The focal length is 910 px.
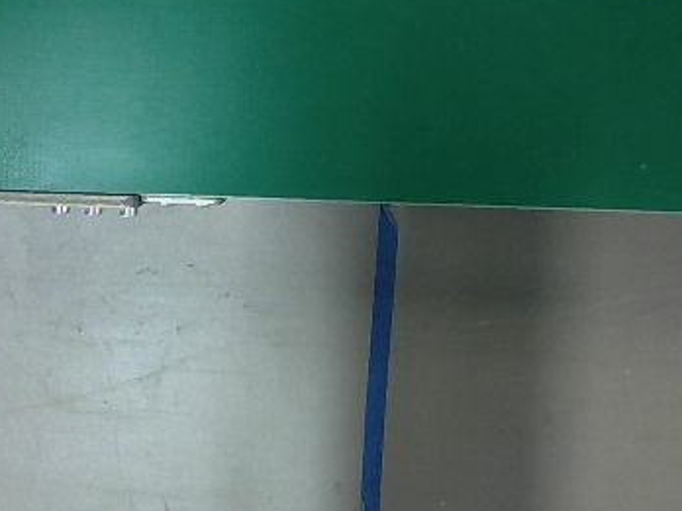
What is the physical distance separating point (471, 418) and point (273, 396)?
0.102m

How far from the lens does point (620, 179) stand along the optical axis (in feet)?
1.229

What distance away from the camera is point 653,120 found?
37.1 cm

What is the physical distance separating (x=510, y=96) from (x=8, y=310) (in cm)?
26.6

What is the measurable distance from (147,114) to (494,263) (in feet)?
0.615

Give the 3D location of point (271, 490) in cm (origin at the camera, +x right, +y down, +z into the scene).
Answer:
(-3.6, 12.1, 47.3)

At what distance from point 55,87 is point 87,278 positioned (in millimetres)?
118

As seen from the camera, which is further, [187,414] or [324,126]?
[187,414]

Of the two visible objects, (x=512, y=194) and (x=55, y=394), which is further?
(x=55, y=394)

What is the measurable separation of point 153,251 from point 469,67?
18.2 cm

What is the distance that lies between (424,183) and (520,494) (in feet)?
0.635

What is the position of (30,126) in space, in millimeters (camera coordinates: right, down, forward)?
(-127, -53, 367)

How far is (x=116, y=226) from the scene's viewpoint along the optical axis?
0.446 metres

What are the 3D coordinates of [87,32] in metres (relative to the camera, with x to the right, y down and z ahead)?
(-0.102, -0.090, 0.361)

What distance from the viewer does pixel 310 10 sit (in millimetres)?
361

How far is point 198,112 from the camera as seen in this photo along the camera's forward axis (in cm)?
36.7

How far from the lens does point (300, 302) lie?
45.5 cm

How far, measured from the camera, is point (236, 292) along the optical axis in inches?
17.85

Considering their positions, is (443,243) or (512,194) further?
(443,243)

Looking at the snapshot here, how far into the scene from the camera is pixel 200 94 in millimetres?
366

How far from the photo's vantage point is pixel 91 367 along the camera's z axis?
18.08 inches
